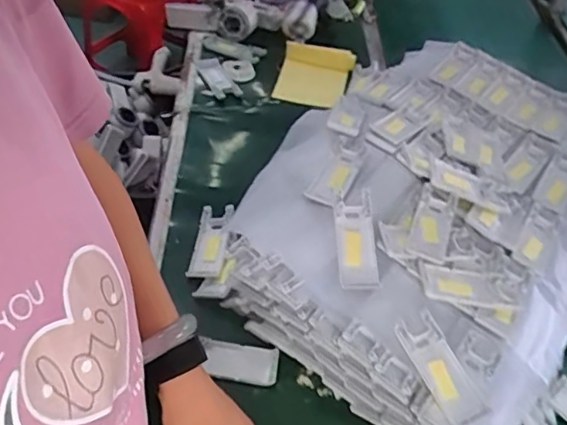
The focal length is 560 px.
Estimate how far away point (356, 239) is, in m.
0.560
